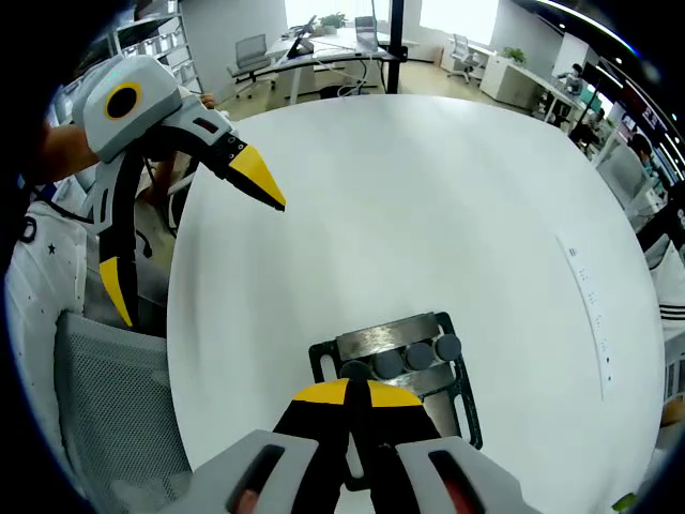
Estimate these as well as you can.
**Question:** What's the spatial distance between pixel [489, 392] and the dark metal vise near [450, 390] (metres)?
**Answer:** 0.059

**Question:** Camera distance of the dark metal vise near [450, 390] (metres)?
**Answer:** 0.162

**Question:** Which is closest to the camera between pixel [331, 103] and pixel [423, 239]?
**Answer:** pixel [423, 239]

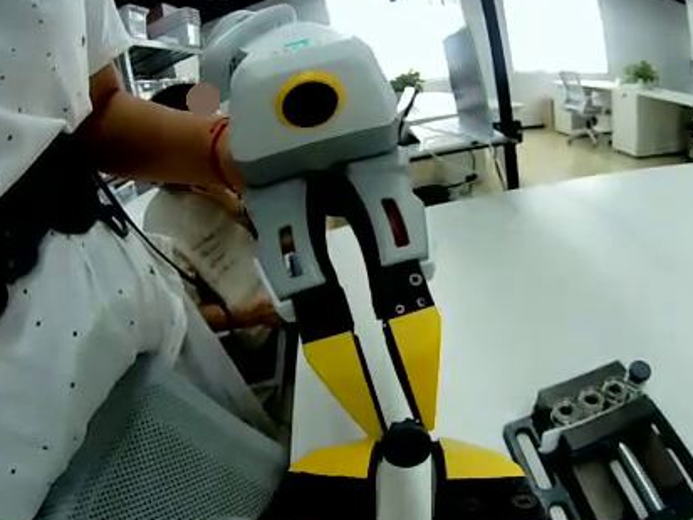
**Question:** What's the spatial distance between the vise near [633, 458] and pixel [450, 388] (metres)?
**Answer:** 0.179

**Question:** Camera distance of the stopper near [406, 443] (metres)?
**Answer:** 0.114

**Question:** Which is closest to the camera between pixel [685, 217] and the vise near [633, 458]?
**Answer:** vise near [633, 458]

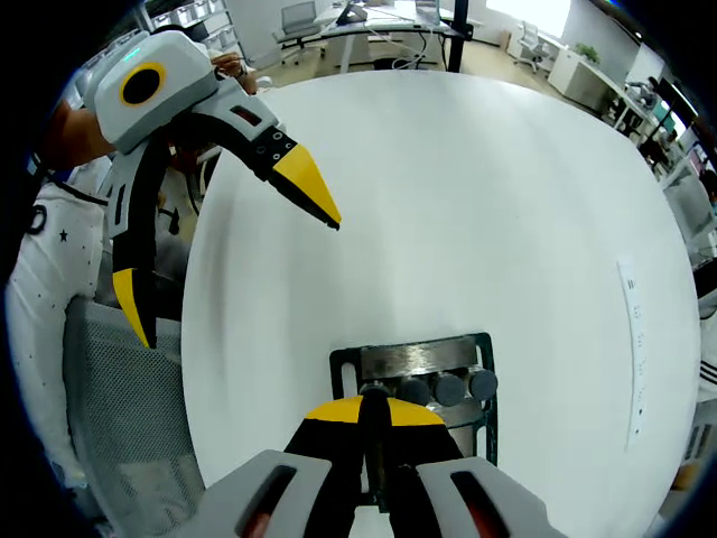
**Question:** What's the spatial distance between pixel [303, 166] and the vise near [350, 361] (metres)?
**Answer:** 0.148

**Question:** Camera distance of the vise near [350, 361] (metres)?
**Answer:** 0.187

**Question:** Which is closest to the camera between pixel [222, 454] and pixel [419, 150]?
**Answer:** pixel [222, 454]

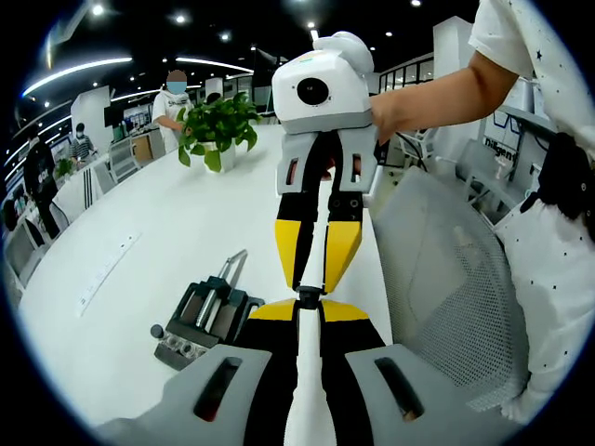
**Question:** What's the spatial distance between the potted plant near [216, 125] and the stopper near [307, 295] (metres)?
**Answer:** 0.659

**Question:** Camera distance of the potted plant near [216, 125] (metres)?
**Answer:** 0.578

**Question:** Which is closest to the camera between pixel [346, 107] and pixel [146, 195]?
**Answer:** pixel [346, 107]

